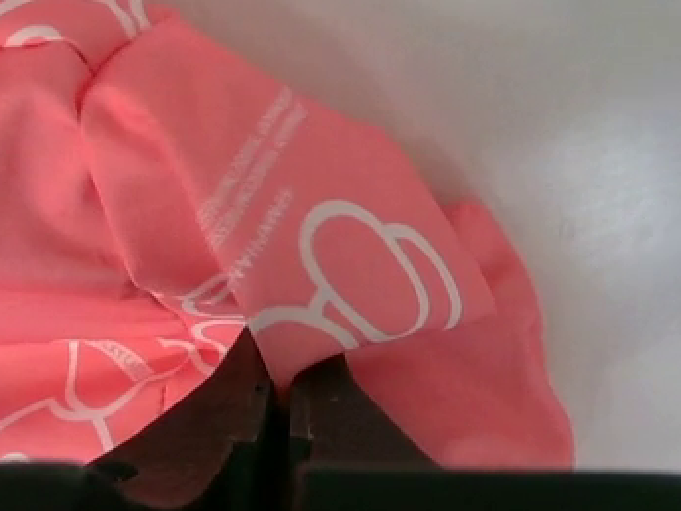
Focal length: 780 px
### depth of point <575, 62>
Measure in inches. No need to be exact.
6 inches

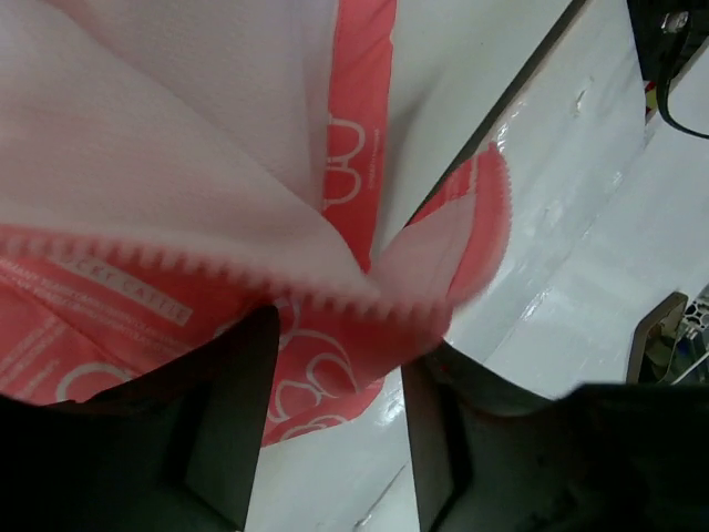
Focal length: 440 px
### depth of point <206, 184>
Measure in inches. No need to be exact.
5 inches

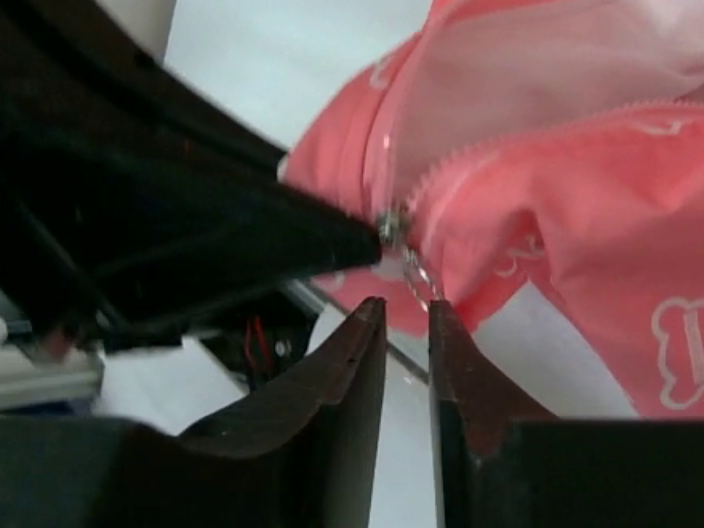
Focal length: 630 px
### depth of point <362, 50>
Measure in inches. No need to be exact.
18 inches

